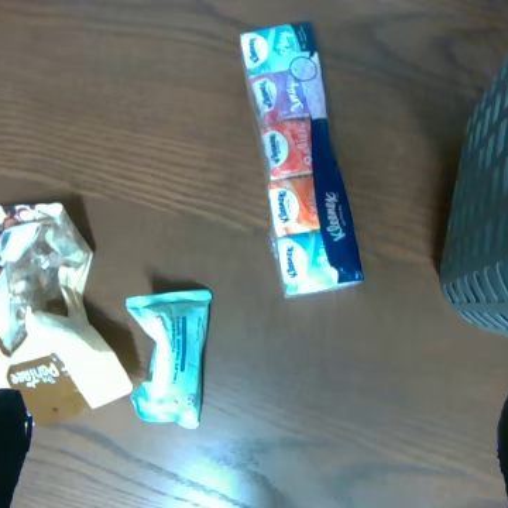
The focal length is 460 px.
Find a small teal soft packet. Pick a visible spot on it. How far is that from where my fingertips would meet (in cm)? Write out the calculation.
Where the fingertips would meet: pixel (239, 416), depth ≈ 9.5 cm
Small teal soft packet: pixel (171, 315), depth ≈ 42.1 cm
Forward = object depth - fingertip depth = 42.1 - 9.5 = 32.6 cm
Right of the fingertips ≈ -6.5 cm
Down from the fingertips ≈ 2.2 cm
Total distance = √(forward² + right² + down²) = √(32.6² + (-6.5)² + 2.2²) = 33.3 cm
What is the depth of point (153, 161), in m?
0.500
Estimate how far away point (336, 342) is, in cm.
45.4
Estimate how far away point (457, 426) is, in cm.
43.2
